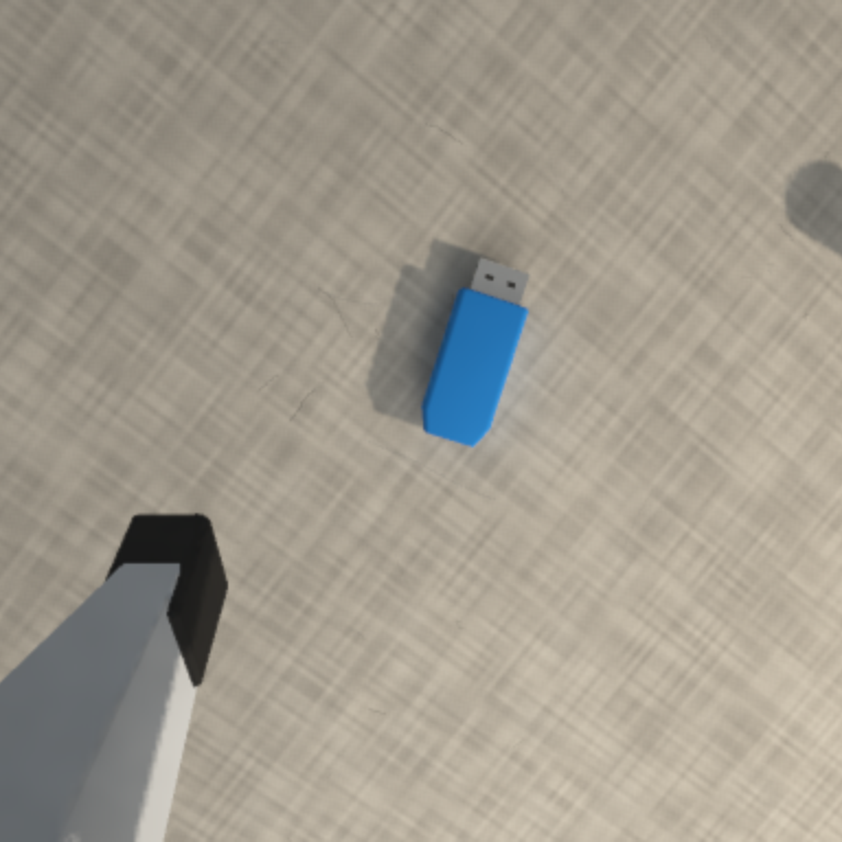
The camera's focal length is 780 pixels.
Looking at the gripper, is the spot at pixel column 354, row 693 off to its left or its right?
left
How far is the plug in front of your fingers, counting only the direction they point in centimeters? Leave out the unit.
10.6
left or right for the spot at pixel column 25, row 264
left
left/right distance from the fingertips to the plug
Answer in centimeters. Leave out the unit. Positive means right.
-0.6
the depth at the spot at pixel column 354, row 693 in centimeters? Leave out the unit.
22.6
